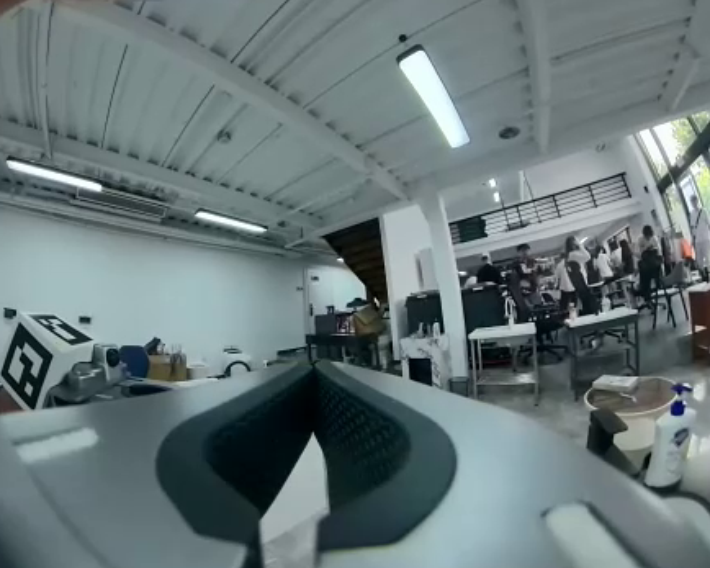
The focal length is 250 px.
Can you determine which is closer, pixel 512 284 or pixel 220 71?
pixel 220 71

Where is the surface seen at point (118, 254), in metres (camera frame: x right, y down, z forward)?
(-3.650, -0.331, 2.799)

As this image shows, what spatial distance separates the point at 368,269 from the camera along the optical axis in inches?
196.29

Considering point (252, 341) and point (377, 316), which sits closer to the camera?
point (377, 316)

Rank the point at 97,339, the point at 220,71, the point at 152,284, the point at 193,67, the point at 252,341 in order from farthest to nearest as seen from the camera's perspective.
the point at 252,341
the point at 152,284
the point at 97,339
the point at 220,71
the point at 193,67

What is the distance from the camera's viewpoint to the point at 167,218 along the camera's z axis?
11.116 ft

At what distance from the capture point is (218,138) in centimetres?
187.9

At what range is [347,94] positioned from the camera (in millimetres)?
1660

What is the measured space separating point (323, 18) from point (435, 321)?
336.7 cm

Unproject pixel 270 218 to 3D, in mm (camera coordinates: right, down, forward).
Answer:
(-1278, -987, 3507)

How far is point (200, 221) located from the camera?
381.1 centimetres

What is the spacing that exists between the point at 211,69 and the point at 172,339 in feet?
12.953

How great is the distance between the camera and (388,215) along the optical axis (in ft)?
12.865

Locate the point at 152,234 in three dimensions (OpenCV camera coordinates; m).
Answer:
(-3.379, -0.733, 3.265)

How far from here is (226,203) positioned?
2.869m

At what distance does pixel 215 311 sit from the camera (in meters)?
4.097

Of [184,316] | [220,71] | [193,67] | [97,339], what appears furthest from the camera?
[184,316]

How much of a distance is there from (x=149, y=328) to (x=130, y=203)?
1.973m

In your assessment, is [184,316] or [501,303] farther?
[184,316]

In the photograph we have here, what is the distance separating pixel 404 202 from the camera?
3.455 m

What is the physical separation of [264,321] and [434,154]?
431.0 centimetres

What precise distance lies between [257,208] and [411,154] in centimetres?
222.1

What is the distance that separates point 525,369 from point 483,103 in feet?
9.623
